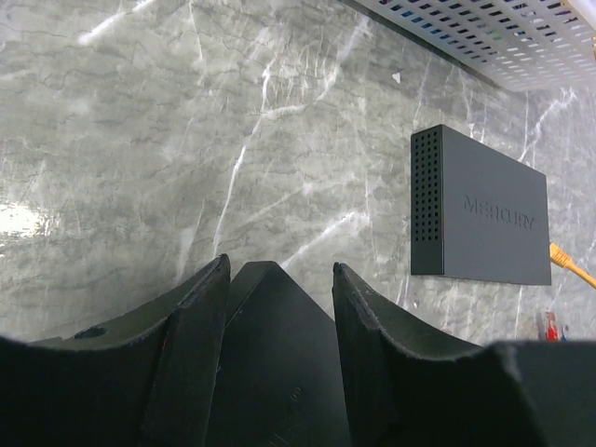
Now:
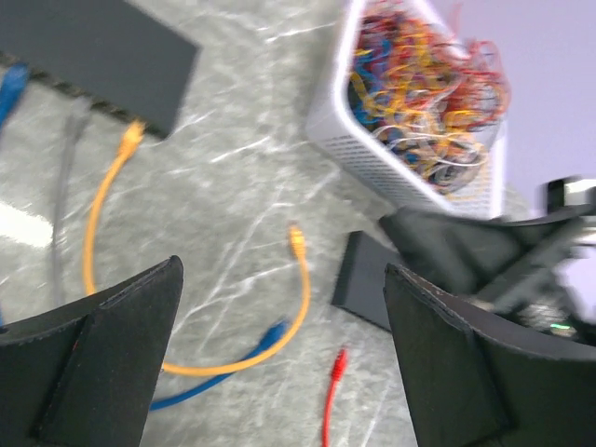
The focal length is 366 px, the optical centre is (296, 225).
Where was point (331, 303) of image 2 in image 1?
[414, 270]
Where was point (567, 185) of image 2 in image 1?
out of view
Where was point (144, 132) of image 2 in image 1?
out of view
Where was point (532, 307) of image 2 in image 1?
out of view
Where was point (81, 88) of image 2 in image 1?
out of view
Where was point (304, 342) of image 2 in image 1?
hidden
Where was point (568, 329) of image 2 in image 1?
out of view
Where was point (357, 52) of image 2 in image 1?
out of view
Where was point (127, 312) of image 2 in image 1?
on the gripper
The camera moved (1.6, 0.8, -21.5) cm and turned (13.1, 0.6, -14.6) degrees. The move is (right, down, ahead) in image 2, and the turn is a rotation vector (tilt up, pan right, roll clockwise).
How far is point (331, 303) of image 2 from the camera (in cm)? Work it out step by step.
Match in image 1: (414, 270)
Lens distortion: small
Without the rotation = (414, 270) rotated by (-13.1, -0.6, 14.6) degrees = (390, 388)
Disparity in y = 388 - 303 = 85 px
Pixels from centre = 388 - 225 = 163 px
Depth = (focal length * move down - pixels from centre * move ahead) / disparity = (366 * 0.8 - 163 * (-21.5)) / 85 = (292.8 - (-3504.5)) / 85 = 3797.3 / 85 = 44.7 cm
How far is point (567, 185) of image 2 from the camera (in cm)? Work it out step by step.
Match in image 1: out of view, so can't triangulate
Estimated depth ≈ 30.1 cm
